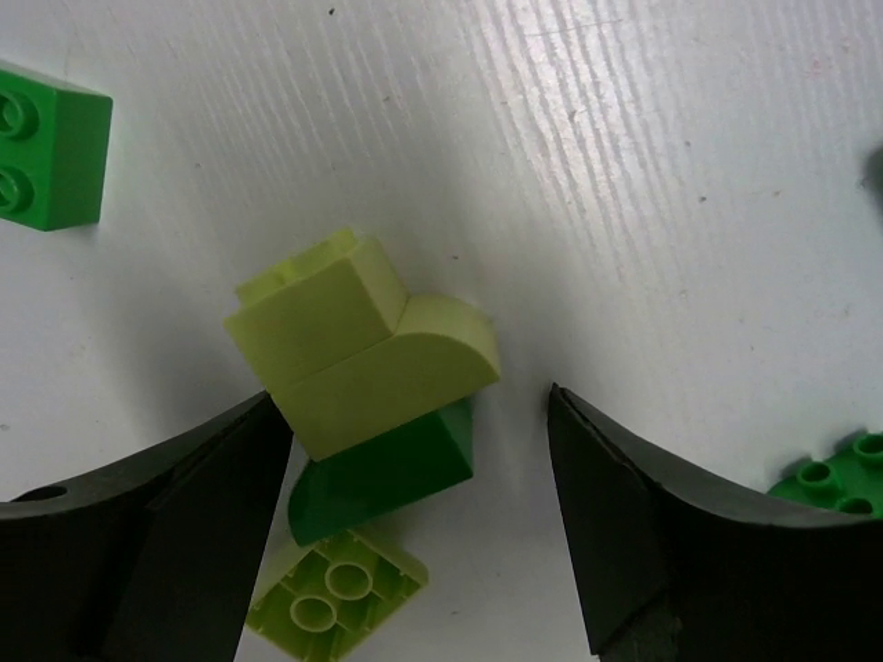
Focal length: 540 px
If this photo were cropped to just its left half, would most of the green brick @ (53, 123) survive the crop?
A. no
B. yes
B

Starting at the yellow-green brick @ (333, 299) in the picture, which horizontal direction leads toward the green brick @ (53, 123), left or right?
A. right
B. left
B

Viewed upside down, would the yellow-green brick @ (333, 299) look higher in the photo than the green brick @ (53, 123)?
A. no
B. yes
B

